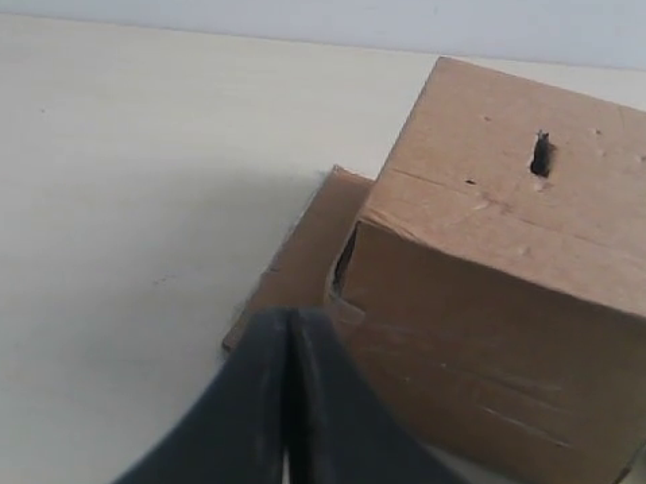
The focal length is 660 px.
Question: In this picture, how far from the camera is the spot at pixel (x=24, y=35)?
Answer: 58.9 centimetres

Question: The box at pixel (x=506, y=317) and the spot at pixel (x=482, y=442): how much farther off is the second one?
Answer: 4.6 centimetres

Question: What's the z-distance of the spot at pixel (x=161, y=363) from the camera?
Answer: 33.3 centimetres

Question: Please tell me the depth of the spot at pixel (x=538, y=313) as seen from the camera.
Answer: 25.7 centimetres

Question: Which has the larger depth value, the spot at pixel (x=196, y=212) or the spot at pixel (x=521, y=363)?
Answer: the spot at pixel (x=196, y=212)

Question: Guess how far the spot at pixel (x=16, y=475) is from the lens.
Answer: 28.0 centimetres

